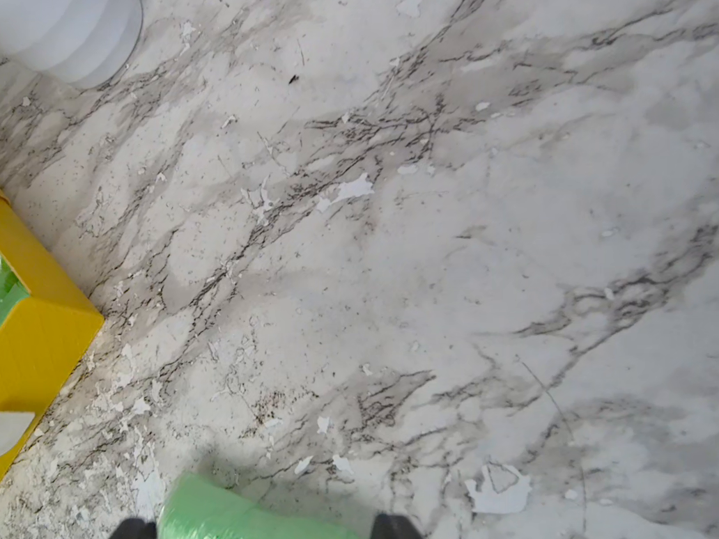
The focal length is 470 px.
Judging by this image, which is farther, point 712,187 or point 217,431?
point 217,431

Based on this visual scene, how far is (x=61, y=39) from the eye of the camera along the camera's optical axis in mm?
293

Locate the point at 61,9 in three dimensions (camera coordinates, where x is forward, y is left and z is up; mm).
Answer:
(279, 197, 163)

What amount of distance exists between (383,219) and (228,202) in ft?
0.331

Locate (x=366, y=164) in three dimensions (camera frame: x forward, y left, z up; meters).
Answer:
(0.274, -0.002, 0.055)

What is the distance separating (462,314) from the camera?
0.243 metres

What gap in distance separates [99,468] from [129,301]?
4.06 inches

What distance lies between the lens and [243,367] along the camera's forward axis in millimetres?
263

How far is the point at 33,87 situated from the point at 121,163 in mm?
157

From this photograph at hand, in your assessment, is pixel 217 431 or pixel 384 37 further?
pixel 384 37

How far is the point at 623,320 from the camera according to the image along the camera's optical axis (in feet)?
0.746

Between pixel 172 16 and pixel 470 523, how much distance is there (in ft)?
1.214

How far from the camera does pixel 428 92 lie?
0.275 meters

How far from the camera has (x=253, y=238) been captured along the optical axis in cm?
28.1

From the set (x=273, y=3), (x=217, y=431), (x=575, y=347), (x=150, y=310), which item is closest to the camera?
(x=575, y=347)

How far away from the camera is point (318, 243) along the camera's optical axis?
27.0 cm

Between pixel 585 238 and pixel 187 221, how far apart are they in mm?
220

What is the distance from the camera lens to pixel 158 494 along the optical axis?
0.256 metres

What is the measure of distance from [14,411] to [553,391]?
0.990 feet

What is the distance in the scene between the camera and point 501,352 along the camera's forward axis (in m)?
0.234

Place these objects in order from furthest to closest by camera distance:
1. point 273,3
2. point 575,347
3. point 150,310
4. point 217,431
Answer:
point 273,3 → point 150,310 → point 217,431 → point 575,347

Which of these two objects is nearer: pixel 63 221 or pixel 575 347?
pixel 575 347

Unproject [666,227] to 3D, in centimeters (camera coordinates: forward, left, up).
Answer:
(23.3, -12.4, 1.6)
